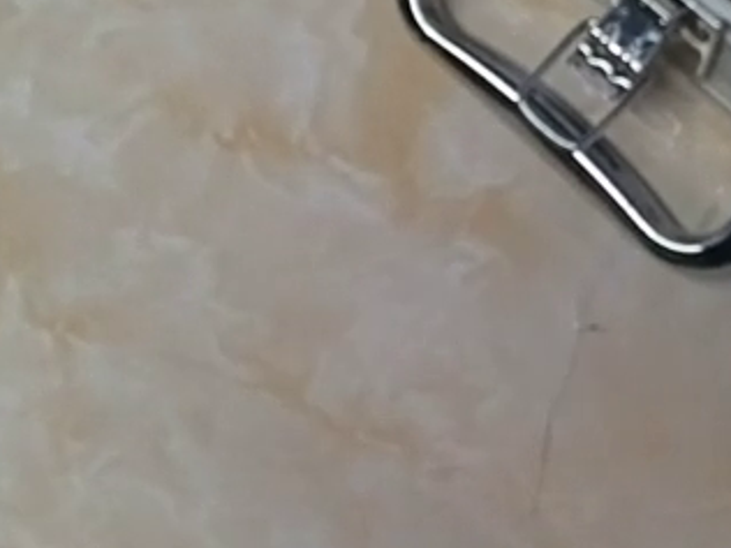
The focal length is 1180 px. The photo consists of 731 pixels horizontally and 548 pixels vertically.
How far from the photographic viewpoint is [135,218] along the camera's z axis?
25.6 cm

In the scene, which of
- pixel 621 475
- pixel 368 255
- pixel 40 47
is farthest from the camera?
pixel 40 47

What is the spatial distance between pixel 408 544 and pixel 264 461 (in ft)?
0.110

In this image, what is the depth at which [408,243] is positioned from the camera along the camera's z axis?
0.821 feet

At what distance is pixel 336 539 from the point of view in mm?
229

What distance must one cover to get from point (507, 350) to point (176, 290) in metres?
0.071

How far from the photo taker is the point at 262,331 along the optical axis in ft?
0.805

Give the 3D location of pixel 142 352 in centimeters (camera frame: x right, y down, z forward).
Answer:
(-4.7, 1.6, 24.6)

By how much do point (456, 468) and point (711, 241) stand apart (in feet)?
0.225

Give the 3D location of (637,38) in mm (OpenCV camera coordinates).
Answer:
(56, -49, 239)

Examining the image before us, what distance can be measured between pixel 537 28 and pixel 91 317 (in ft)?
0.389

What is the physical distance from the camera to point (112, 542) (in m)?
0.232

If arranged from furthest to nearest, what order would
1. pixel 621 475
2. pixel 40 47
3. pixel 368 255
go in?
pixel 40 47 → pixel 368 255 → pixel 621 475

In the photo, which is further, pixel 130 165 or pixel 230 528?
pixel 130 165

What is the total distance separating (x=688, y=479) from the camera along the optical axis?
0.229 m

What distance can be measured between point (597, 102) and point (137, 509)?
12.7 centimetres

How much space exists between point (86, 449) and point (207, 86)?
0.280 ft

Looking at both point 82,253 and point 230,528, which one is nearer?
point 230,528

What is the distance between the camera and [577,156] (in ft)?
0.796

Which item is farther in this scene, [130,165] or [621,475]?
[130,165]

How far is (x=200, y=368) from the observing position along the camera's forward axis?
24.3cm

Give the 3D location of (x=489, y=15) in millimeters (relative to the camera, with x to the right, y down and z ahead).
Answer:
(28, -60, 269)

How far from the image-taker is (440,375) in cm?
24.0
